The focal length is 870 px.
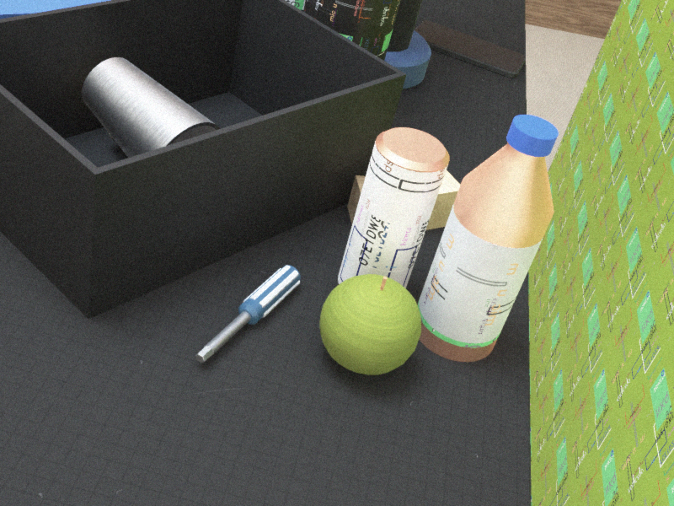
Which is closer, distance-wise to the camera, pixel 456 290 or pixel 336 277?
pixel 456 290

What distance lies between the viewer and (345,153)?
715mm

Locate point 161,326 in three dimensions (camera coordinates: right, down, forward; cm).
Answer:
(-12.2, 5.1, 60.1)

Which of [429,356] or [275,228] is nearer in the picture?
[429,356]

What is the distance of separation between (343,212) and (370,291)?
7.39 inches

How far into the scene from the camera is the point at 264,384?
57.9 centimetres

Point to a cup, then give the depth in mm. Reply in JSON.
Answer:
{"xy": [139, 108], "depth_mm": 626}

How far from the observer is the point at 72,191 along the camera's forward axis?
54.6 centimetres

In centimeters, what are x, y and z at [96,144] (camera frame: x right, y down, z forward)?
(-20.8, -9.4, 75.1)

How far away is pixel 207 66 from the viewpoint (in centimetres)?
82.8

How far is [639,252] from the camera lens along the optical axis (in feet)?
4.307

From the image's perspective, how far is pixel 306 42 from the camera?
0.775 m

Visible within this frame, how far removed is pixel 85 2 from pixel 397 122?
32.6cm

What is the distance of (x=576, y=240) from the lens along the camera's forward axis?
1.691 metres

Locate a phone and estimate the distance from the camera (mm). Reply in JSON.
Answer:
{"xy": [471, 49], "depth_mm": 1071}

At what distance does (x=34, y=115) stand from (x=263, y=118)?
15.3 centimetres

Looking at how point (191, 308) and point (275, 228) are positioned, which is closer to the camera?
point (191, 308)

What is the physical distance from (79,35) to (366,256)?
29.7 centimetres

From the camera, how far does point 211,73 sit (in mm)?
837
